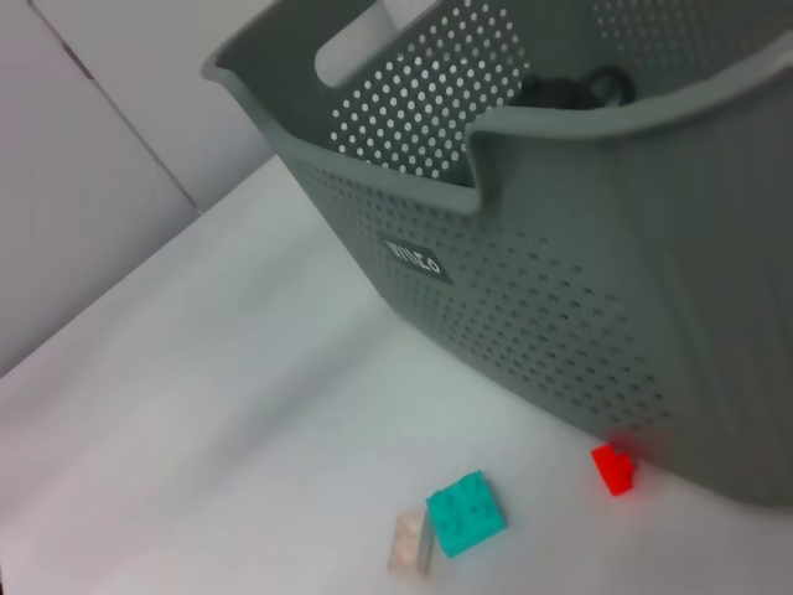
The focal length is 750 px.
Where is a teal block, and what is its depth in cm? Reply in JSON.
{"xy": [464, 511], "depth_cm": 35.6}
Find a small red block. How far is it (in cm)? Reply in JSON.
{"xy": [615, 465], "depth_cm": 33.0}
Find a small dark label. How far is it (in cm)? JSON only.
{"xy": [419, 259], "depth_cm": 34.6}
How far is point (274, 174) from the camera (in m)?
0.800
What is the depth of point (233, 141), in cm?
86.5
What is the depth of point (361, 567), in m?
0.375
